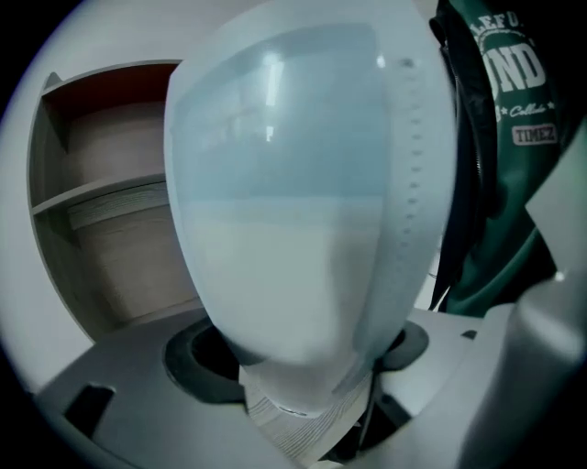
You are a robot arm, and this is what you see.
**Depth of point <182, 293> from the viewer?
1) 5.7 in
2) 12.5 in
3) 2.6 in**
2

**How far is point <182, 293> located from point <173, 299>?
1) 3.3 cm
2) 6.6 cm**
1

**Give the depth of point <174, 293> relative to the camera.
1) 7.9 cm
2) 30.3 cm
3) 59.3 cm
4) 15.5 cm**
2

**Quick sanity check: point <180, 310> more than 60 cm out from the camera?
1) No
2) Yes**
1

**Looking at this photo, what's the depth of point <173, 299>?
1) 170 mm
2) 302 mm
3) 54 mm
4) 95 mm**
2

